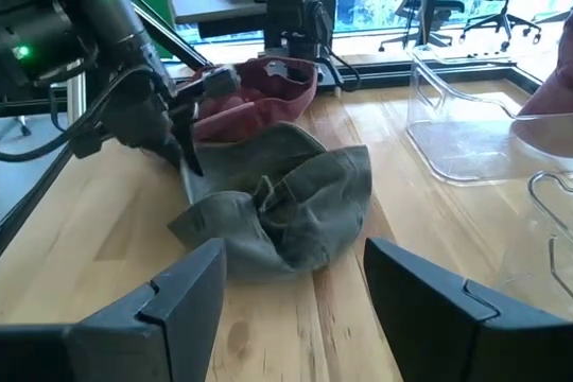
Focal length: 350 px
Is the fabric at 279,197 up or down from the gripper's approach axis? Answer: Go down.
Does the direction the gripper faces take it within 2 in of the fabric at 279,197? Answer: No
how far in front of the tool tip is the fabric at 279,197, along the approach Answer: It's 0.223 m.
